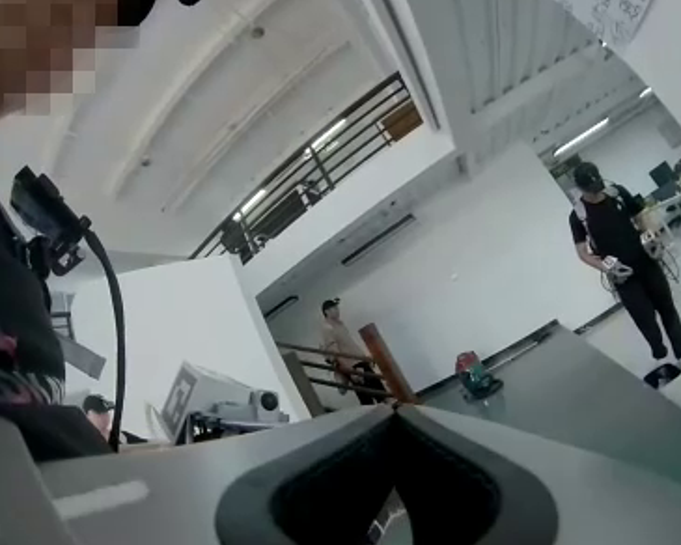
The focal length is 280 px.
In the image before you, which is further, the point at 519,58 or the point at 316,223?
the point at 316,223

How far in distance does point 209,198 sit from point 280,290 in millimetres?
2025

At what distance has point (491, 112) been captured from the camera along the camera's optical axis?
2.439 metres

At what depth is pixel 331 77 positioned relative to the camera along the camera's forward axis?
3.714m

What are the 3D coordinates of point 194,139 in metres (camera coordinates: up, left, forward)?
(2.085, 2.386, 4.179)

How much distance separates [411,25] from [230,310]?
2.064 metres

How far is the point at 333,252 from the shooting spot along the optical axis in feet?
13.322

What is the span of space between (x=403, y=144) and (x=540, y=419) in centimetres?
288.9

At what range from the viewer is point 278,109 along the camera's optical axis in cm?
404.7

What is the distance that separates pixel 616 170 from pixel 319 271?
16.786 feet

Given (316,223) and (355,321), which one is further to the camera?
(355,321)

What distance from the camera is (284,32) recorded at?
326.8cm

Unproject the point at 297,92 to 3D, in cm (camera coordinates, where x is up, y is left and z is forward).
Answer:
(271.4, 73.9, 392.1)

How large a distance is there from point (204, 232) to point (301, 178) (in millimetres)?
2062

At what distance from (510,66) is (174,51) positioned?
418.6 centimetres

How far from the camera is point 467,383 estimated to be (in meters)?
2.832

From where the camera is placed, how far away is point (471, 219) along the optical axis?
3.505 m

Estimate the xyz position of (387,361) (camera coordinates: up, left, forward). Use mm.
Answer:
(-944, -474, 2883)

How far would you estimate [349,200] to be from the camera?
3.182m

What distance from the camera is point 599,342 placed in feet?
7.420

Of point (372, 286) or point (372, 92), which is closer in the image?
point (372, 92)
